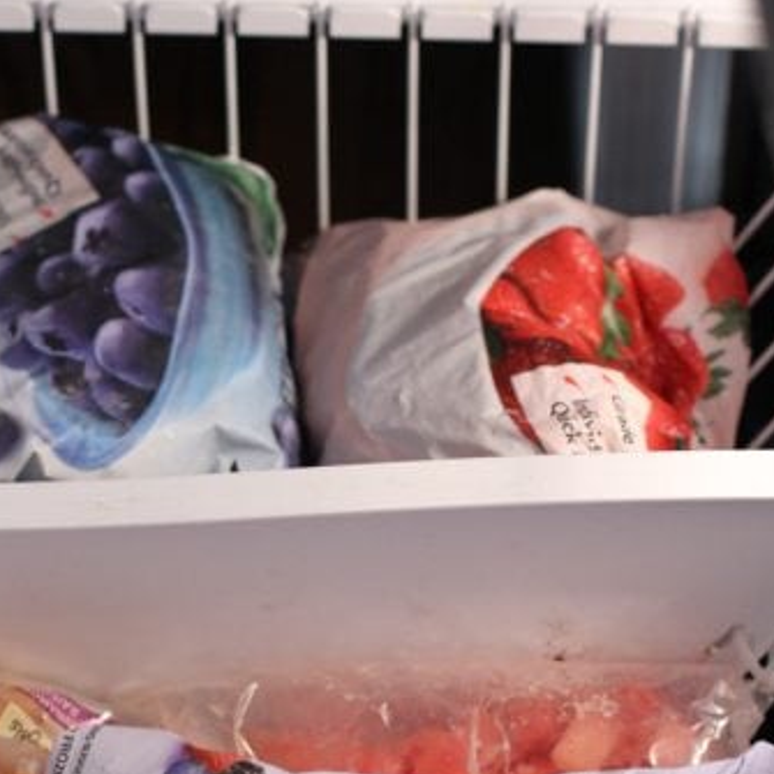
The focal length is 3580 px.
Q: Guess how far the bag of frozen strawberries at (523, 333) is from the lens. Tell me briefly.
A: Estimated at 1.9 m.
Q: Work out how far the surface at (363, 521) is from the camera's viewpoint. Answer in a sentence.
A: It's roughly 1.7 m from the lens.
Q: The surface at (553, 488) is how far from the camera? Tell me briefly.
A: Roughly 1.7 m.
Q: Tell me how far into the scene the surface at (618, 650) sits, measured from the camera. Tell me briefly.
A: Roughly 1.8 m.
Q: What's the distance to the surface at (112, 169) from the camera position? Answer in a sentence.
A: Its depth is about 2.0 m.
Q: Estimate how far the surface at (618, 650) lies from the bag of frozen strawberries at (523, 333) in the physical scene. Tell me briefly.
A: Somewhere around 0.2 m.
